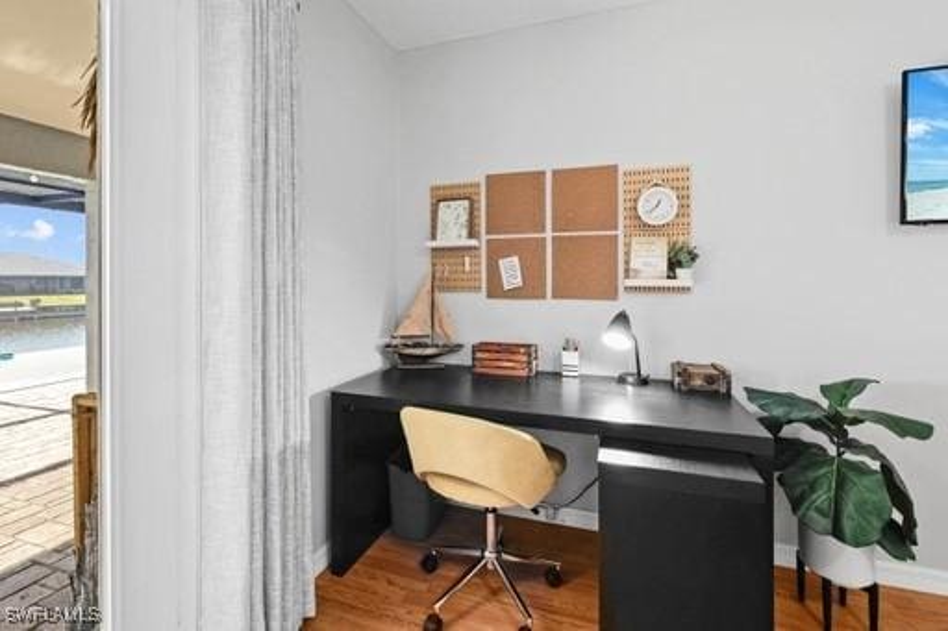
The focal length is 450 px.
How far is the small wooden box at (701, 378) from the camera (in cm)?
192.8
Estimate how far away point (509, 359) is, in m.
2.236
